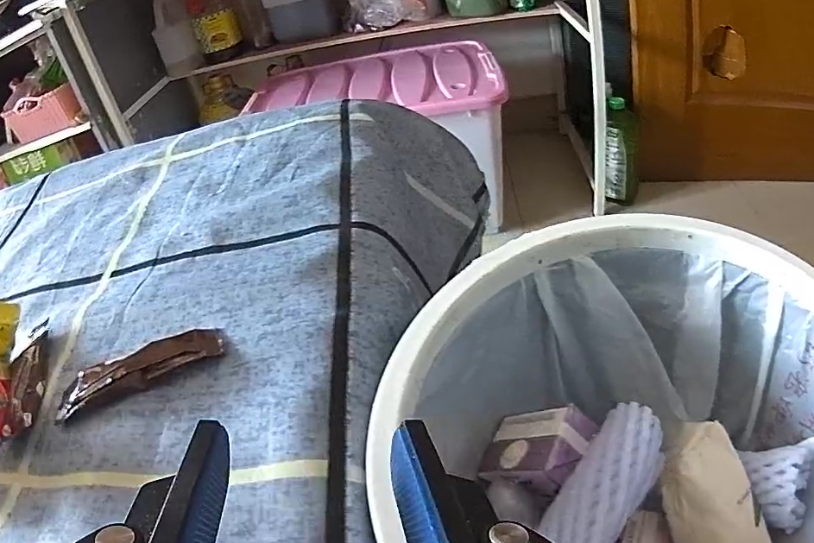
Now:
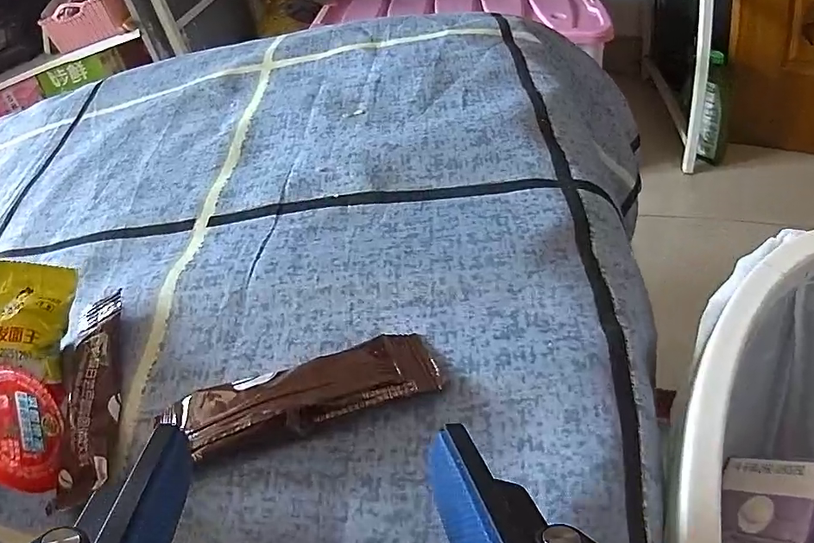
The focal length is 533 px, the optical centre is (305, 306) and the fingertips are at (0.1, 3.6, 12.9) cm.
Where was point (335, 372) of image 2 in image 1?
[160, 349]
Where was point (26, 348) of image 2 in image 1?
out of view
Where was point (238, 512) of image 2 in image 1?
[102, 435]
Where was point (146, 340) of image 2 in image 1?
[62, 348]
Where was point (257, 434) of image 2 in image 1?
[115, 388]
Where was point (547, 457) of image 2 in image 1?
[279, 388]
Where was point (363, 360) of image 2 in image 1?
[178, 342]
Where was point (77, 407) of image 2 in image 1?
[17, 388]
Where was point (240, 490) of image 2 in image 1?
[105, 423]
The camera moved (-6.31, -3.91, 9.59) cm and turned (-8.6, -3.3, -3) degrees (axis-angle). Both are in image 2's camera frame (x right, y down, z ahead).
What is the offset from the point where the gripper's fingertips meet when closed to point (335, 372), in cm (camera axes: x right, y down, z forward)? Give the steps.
In image 1: (160, 349)
Lens distortion: small
Corrected for the turn = (160, 349) rotated by (8.6, 3.3, 3) degrees = (193, 262)
Parallax in x = 193 - 335 = -142 px
Pixels from centre = 193 - 305 = -112 px
Depth = (focal length × move right - pixels from centre × move ahead) / parallax = (533 × (-6.31) - (-112) × 9.59) / (-142) = (-3363.23 - (-1074.08)) / (-142) = -2289.15 / (-142) = 16.1 cm
Right of the camera = (x - centre x) × depth / focal length = (335 - 305) × 16.1 / 533 = 0.9 cm
Down from the camera = (y - centre y) × depth / focal length = (372 - 306) × 16.1 / 533 = 2.0 cm
Offset = (right, down, depth) - fingertips = (0.9, 2.0, 16.1) - (0.1, 3.6, 12.9) = (0.8, -1.6, 3.2) cm
If I closed now, would that point be between the fingertips? no
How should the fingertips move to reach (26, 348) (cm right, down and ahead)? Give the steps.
In image 1: out of view, so can't triangulate
Depth by eye ≈ 18.8 cm
Right of the camera ≈ -10.9 cm
Down from the camera ≈ 1.7 cm
Offset = (right, down, depth) - fingertips = (-10.9, 1.7, 18.8) - (0.1, 3.6, 12.9) = (-11.0, -1.9, 5.9) cm
If I closed now, would that point be between the fingertips? no
